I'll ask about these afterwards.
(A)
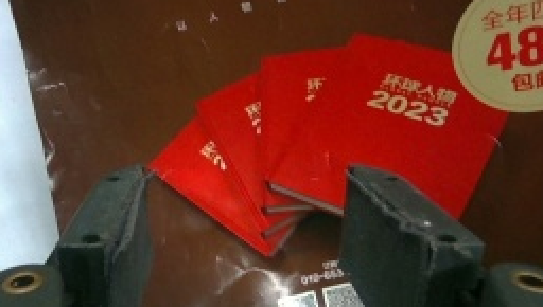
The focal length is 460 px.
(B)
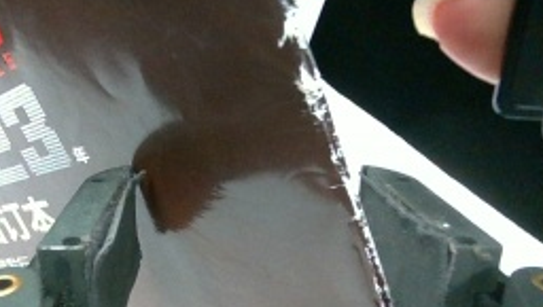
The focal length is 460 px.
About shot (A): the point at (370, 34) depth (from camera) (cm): 18.0
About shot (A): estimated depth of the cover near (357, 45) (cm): 18.1
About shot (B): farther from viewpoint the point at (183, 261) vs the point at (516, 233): point at (516, 233)
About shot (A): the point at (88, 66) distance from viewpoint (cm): 17.7
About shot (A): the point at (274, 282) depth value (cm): 18.4
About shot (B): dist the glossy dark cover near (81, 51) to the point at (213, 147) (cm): 4.4
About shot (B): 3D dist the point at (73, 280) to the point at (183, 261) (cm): 5.5
